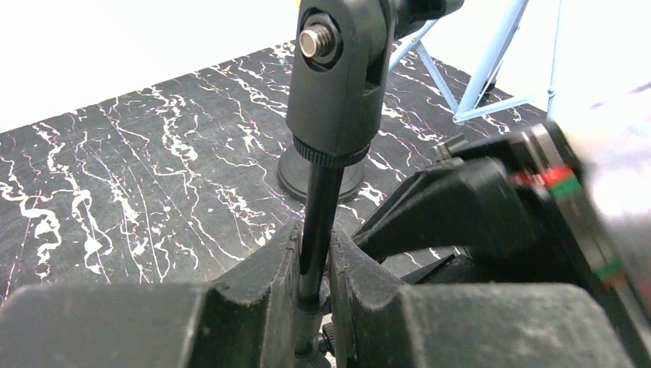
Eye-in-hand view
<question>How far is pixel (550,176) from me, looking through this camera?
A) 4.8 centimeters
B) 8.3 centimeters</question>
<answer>B</answer>
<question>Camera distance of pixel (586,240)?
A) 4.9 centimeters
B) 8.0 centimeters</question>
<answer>B</answer>
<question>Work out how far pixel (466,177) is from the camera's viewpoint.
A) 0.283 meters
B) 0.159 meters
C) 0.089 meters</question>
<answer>C</answer>
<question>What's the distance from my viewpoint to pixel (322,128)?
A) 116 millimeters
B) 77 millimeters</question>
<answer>B</answer>
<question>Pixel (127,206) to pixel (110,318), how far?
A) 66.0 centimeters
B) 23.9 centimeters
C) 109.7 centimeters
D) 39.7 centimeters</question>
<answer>D</answer>
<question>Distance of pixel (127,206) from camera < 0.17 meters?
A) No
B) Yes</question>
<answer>A</answer>
